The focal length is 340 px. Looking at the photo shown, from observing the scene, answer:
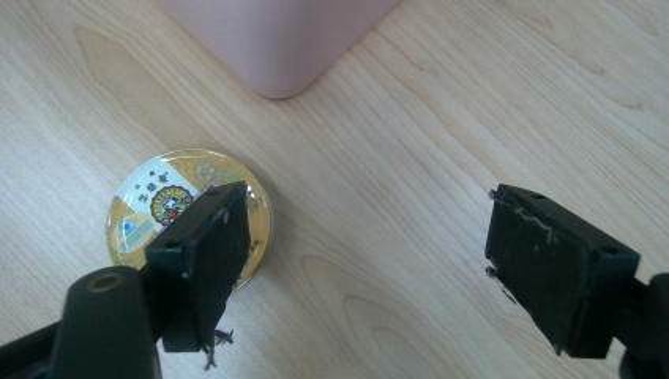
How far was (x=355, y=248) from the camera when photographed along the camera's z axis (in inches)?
7.14

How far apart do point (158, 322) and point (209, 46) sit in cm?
15.1

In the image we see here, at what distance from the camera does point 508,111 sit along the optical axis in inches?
8.32

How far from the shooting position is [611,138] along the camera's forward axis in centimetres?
21.9

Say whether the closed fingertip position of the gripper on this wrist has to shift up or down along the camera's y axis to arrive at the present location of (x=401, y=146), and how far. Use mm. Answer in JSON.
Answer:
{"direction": "up", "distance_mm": 31}

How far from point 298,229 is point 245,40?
0.093m

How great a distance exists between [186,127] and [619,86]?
0.275 m

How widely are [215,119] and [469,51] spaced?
161 millimetres

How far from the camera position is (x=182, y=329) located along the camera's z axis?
0.235 ft

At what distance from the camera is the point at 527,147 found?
20.8 centimetres

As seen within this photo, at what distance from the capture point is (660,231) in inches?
8.29

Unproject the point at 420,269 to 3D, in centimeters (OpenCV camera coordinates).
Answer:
(4.6, 4.3, 18.4)

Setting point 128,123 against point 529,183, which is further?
point 529,183

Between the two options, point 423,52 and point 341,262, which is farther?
point 423,52

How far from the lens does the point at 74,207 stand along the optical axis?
0.545 feet

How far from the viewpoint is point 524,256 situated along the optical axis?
86 mm

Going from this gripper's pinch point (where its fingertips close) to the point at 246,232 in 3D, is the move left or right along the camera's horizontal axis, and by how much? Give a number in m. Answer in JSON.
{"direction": "left", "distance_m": 0.038}

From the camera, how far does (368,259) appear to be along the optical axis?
7.13 inches

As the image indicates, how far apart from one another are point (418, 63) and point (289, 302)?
6.17 inches

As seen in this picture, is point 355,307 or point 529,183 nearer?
point 355,307

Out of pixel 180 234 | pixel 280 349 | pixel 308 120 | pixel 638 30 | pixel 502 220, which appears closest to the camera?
pixel 180 234

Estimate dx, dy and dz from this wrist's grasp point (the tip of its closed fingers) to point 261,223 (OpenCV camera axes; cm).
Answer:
(-4.1, 0.9, 4.2)

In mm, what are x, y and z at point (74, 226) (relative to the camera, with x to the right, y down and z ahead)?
(-125, 18, 164)

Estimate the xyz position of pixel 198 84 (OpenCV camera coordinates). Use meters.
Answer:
(-0.074, -0.057, 0.187)

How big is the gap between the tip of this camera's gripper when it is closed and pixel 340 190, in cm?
7.4

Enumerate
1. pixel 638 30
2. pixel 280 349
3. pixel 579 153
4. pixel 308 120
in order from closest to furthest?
pixel 280 349
pixel 308 120
pixel 579 153
pixel 638 30

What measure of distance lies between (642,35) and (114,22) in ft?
1.122
